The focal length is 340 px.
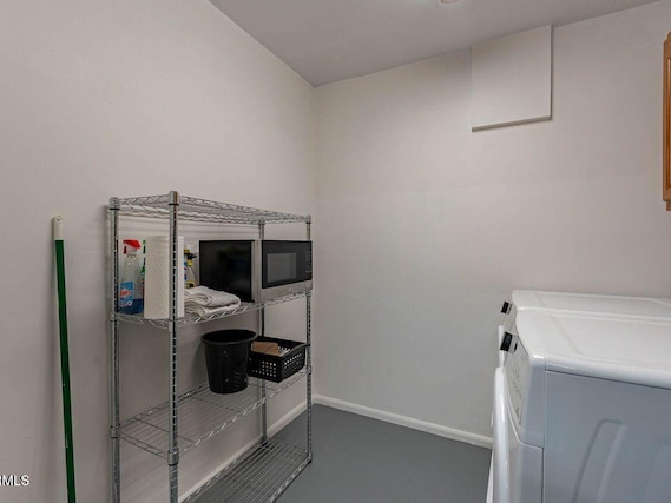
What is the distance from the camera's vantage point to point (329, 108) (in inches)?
102

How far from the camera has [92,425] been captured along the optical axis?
1.21m

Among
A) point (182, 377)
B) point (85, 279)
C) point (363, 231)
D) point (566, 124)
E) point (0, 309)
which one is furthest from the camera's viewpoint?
point (363, 231)

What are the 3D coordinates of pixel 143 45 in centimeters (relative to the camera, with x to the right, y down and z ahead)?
(-80, -86, 138)

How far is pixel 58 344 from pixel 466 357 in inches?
81.2

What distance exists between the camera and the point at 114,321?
1.25 meters

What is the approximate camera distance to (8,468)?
0.99 metres

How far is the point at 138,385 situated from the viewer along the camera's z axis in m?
1.38

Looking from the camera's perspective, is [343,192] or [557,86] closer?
[557,86]

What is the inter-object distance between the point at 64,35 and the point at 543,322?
1856 millimetres

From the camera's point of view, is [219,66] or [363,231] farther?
[363,231]

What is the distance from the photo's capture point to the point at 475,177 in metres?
2.12

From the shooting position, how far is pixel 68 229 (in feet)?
3.74

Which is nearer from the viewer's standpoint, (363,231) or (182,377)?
(182,377)

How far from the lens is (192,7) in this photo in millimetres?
1588

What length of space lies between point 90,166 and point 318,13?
1.36m

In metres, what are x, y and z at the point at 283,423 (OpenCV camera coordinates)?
(-0.35, 1.16, 2.28)

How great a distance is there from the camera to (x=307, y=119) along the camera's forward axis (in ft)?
8.40

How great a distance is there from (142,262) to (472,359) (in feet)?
6.27

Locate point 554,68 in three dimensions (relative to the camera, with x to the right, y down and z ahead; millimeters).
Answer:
(1205, -1008, 1920)

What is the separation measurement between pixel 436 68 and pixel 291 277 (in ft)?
5.35

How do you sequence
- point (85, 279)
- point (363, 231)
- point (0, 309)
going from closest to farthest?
point (0, 309) → point (85, 279) → point (363, 231)

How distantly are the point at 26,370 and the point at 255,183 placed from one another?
1.36m
